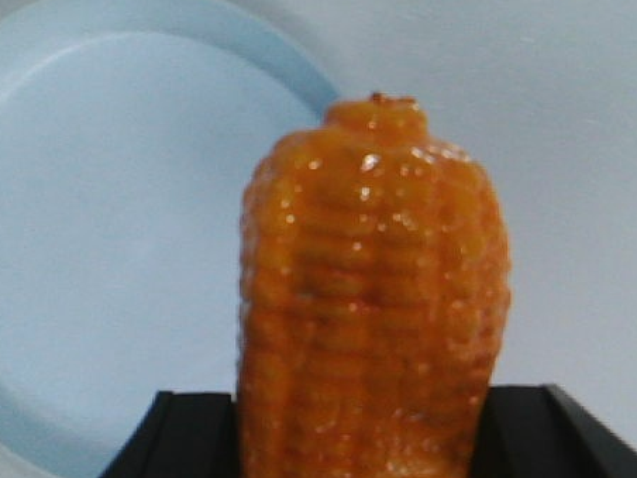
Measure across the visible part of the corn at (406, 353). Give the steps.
Physical span ≈ 3.9 cm
Edge pixels: (242, 350), (495, 355)
Apparent span = sqrt((495 - 242)^2 + (355 - 350)^2) = 253 px
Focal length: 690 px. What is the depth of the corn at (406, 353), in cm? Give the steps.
Depth = focal length * physical span / apparent span = 690 * 3.9 / 253 = 10.6 cm
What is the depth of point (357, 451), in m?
0.100
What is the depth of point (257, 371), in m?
0.101
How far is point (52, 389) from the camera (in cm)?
26.8
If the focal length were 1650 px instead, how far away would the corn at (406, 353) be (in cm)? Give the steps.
Depth = focal length * physical span / apparent span = 1650 * 3.9 / 253 = 25.4 cm
